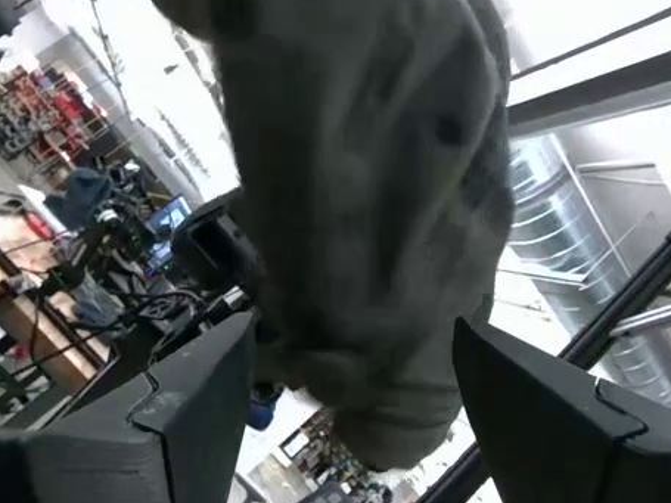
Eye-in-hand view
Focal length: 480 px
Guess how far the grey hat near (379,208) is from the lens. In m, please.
Roughly 0.119 m.
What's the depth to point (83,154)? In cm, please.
That's 482.3 cm.
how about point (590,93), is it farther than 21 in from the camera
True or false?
True
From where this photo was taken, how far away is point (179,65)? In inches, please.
Close to 186.9 in.
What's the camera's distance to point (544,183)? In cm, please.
247.0 cm.
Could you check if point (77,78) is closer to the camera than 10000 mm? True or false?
True
